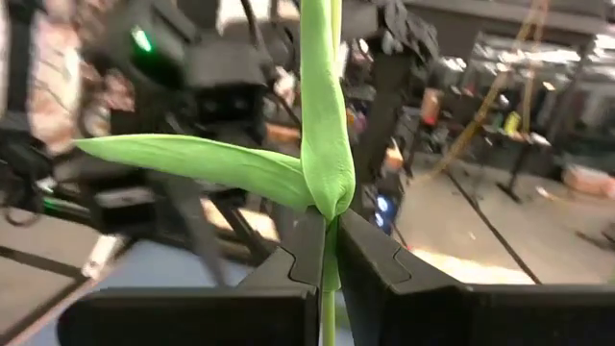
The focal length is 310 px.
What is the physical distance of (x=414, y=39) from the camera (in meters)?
0.402

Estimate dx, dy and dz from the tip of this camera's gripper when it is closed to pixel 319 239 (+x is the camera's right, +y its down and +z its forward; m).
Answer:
(-0.007, -0.001, -0.030)

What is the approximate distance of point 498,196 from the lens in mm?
3880

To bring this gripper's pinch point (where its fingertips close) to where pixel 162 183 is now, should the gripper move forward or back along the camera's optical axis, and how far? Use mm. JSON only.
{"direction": "forward", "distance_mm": 77}

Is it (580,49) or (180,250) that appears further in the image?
(580,49)

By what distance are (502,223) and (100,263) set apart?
11.527 feet

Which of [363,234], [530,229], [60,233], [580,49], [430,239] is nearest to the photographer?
[363,234]

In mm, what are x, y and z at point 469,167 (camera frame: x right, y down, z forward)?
(2289, -30, 4350)

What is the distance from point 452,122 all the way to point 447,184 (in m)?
0.798

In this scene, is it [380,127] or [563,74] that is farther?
[563,74]

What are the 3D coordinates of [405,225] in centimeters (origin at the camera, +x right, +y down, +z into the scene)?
(86.2, 47.8, 268.8)

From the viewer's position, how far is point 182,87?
0.242 meters

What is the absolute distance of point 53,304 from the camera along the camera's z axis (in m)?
0.398

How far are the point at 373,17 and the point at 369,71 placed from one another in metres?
0.089

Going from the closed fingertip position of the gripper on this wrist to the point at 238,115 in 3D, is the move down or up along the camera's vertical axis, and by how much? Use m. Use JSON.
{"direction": "up", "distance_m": 0.057}

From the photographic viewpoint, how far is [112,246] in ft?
1.598

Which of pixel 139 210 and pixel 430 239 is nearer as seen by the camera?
pixel 139 210

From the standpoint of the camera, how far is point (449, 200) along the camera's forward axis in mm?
3488

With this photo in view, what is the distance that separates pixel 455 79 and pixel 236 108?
4499 mm

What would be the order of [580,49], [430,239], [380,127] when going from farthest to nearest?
[580,49] > [430,239] > [380,127]

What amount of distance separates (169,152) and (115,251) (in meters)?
0.487

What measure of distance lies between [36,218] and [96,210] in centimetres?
50.8

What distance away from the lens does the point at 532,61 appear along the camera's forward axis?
3996mm

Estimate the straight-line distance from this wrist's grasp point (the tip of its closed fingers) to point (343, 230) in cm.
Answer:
2.0

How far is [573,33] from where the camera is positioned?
388.4 centimetres

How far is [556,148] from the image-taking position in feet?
14.012

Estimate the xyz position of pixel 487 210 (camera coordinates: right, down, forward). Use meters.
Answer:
(1.984, 0.438, 3.385)
